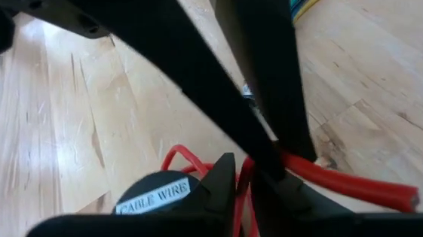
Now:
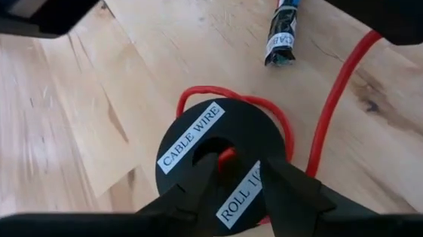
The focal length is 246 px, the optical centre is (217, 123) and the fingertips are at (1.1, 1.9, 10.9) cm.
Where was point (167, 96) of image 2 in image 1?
[147, 127]
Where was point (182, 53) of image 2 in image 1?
[166, 87]
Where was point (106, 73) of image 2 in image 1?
[97, 97]
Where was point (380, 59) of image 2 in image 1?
[345, 117]
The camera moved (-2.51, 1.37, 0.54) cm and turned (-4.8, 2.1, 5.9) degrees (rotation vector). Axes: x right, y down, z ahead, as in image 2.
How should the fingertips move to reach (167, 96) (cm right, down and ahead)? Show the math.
In image 1: (147, 127)
Lens distortion: small
Without the rotation = (147, 127) rotated by (4.8, -2.1, -5.9) degrees = (137, 114)
Shift in x = 137 - 167 = -30 px
Pixels from centre = 137 - 217 = -80 px
Depth = (focal length * move right - pixels from centre * move ahead) / shift = (246 * (-2.51) - (-80) * 0.54) / (-30) = (-617.46 - (-43.2)) / (-30) = -574.26 / (-30) = 19.1 cm
Right of the camera = (x - centre x) * depth / focal length = (167 - 217) * 19.1 / 246 = -3.9 cm
Down from the camera = (y - centre y) * depth / focal length = (96 - 123) * 19.1 / 246 = -2.1 cm
From the fingertips = (right, down, depth) - fingertips = (-3.9, -2.1, 19.1) - (1.1, 1.9, 10.9) = (-5.0, -4.0, 8.2) cm
Between the fingers? no
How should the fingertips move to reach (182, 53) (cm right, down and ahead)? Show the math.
In image 1: (166, 87)
Lens distortion: small
Without the rotation = (166, 87) rotated by (4.8, -2.1, -5.9) degrees = (151, 71)
Shift in x = 151 - 182 = -31 px
Pixels from centre = 151 - 217 = -66 px
Depth = (focal length * move right - pixels from centre * move ahead) / shift = (246 * (-2.51) - (-66) * 0.54) / (-31) = (-617.46 - (-35.64)) / (-31) = -581.82 / (-31) = 18.8 cm
Right of the camera = (x - centre x) * depth / focal length = (182 - 217) * 18.8 / 246 = -2.7 cm
Down from the camera = (y - centre y) * depth / focal length = (53 - 123) * 18.8 / 246 = -5.3 cm
From the fingertips = (right, down, depth) - fingertips = (-2.7, -5.3, 18.8) - (1.1, 1.9, 10.9) = (-3.8, -7.2, 7.9) cm
Between the fingers? no
